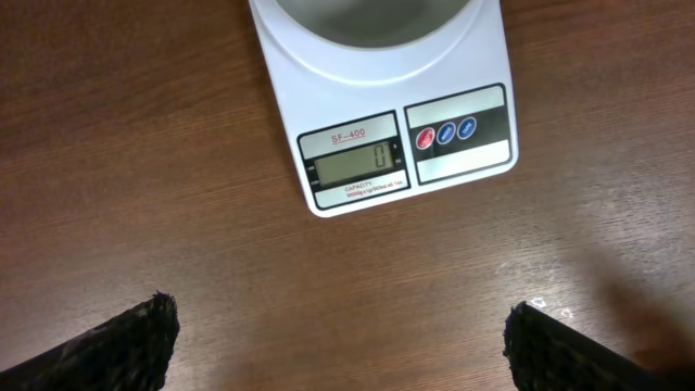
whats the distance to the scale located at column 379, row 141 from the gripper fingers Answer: ~0.161 m
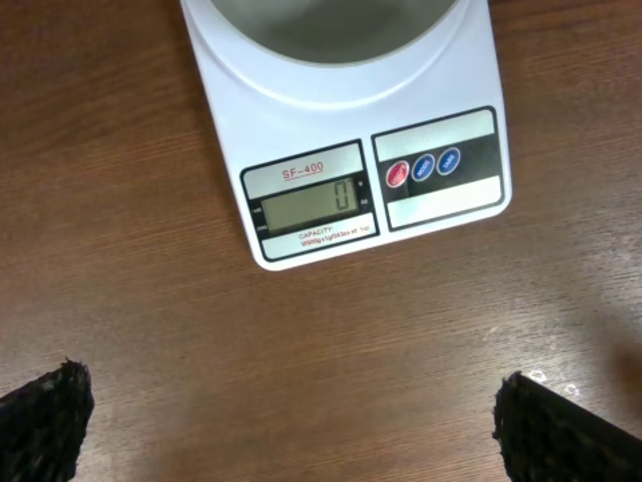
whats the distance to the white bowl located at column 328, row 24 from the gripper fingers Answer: ~0.175 m
